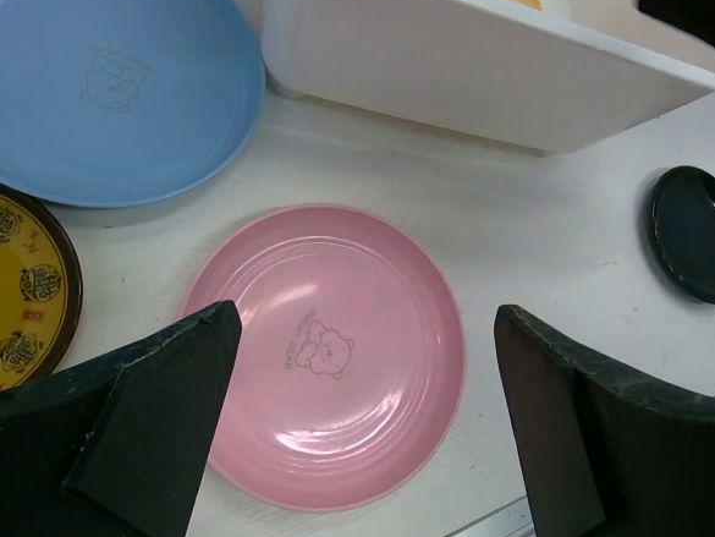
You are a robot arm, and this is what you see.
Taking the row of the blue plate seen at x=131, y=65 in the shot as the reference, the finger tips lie below it.
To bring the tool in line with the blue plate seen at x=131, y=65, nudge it left.
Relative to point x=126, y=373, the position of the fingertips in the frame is higher.
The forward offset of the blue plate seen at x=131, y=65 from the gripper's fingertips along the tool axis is 229 millimeters.
